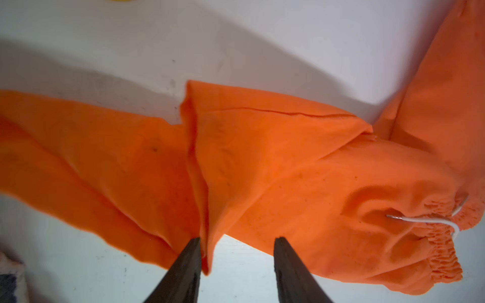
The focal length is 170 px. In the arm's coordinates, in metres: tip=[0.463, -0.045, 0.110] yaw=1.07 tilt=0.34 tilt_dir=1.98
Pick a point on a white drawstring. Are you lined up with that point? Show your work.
White drawstring: pixel (420, 220)
Going straight down, the gripper lands at: (221, 178)
Gap right in the image: about 0.214 m
Gap up in the image: about -0.044 m
Image right, in the arm's axes = (cos(yaw), sin(yaw)) = (cos(1.07), sin(1.07)) = (0.480, 0.877)
Image up, in the arm's axes = (-sin(yaw), cos(yaw)) = (-0.877, 0.480)
Move = gap right * image right + gap up * image up = 0.214 * (0.480, 0.877) + (-0.044) * (-0.877, 0.480) = (0.141, 0.167) m
Goal = tip + move = (0.463, -0.045) + (0.141, 0.167) = (0.604, 0.122) m
Length of the move = sqrt(0.141^2 + 0.167^2) = 0.219 m
Lined up (within 0.02 m)? 0.219 >= 0.02, so no
